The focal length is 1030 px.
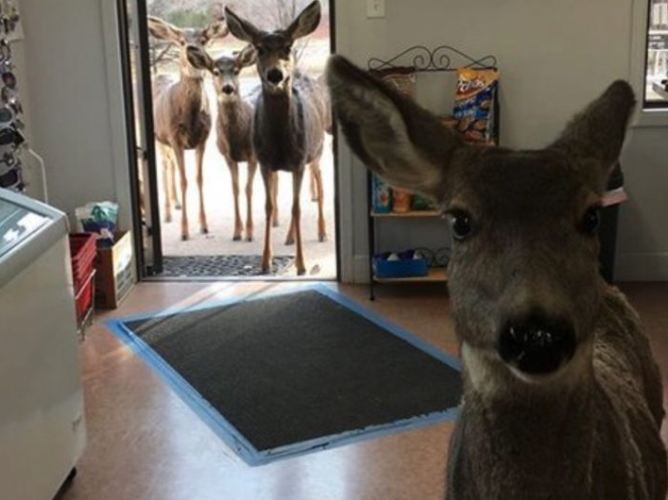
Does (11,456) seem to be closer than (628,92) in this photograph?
No

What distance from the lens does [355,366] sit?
3941 mm

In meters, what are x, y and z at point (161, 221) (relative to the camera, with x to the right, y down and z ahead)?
(-0.94, -0.16, 5.59)

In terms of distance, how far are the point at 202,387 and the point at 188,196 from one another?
234 cm

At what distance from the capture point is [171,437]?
3453 millimetres

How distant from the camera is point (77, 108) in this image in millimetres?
4880

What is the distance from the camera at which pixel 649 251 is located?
191 inches

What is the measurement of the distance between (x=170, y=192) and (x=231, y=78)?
0.86 m

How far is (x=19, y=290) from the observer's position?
106 inches

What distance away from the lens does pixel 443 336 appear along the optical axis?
13.9ft

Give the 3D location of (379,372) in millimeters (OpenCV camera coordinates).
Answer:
(172, 464, 3891)

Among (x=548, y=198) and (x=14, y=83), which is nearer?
(x=548, y=198)

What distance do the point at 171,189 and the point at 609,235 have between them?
100 inches

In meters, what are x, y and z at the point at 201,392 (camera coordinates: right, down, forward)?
(-0.48, 0.52, 3.76)

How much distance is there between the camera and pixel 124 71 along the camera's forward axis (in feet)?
15.9

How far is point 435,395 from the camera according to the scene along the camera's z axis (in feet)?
12.1

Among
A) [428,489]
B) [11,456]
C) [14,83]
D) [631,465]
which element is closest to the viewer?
[631,465]

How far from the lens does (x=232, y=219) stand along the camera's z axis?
587 cm

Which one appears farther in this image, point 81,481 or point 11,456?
point 81,481

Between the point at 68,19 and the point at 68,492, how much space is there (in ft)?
8.10

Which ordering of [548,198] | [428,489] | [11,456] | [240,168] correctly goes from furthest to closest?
[240,168]
[428,489]
[11,456]
[548,198]

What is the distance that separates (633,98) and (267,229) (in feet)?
11.4

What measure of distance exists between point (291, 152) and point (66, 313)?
229 cm
